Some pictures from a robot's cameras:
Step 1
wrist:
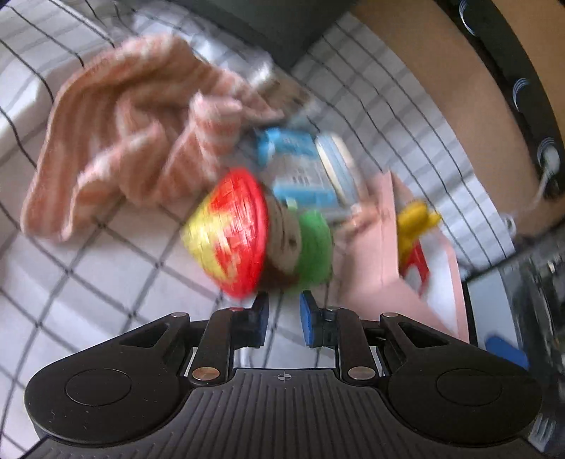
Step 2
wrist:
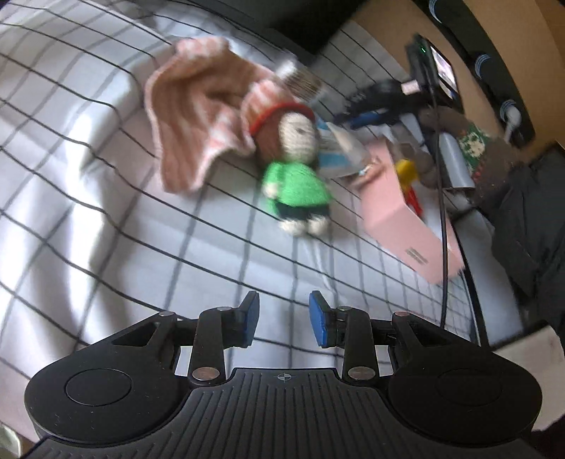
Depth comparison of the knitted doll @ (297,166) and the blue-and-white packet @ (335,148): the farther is the blue-and-white packet.
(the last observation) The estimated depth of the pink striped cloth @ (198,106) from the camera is 22.2 cm.
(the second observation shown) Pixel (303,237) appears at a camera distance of 25.5 cm.
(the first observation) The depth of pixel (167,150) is 16.3 cm.
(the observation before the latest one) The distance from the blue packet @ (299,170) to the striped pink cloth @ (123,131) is 15.4 cm.
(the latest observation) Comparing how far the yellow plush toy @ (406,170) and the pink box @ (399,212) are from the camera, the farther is the yellow plush toy.
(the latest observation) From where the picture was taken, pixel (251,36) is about 31.1 cm away.
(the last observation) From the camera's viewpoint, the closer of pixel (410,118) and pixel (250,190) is pixel (250,190).
